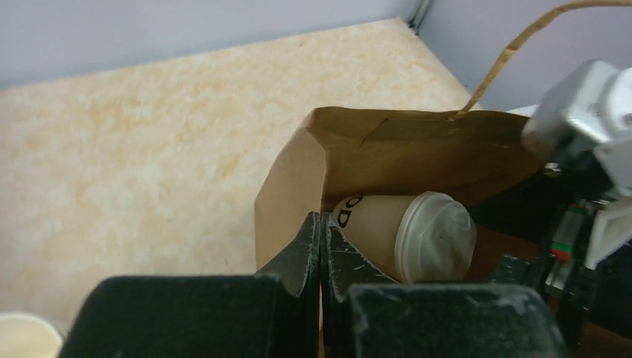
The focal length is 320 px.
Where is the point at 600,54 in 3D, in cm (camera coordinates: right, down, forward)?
(48.6, -21.6, 55.4)

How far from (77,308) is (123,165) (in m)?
0.195

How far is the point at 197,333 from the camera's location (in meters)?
0.030

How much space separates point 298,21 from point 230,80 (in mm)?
209

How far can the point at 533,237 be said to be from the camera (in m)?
0.238

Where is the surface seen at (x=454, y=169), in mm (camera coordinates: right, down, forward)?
(110, -8, 266)

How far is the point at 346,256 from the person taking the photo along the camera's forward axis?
0.092 m

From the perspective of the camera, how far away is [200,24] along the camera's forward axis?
0.565m

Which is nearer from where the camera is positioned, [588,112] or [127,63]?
[588,112]

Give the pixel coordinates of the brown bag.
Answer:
(288, 198)

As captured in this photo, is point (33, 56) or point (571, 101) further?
point (33, 56)

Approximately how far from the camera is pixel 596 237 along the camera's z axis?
13.9 centimetres

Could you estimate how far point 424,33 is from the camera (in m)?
0.843

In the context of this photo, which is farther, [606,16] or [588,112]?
[606,16]

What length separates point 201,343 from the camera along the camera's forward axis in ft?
0.098

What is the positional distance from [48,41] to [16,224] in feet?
0.883

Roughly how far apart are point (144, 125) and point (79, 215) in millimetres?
162

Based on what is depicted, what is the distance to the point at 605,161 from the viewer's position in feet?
0.359
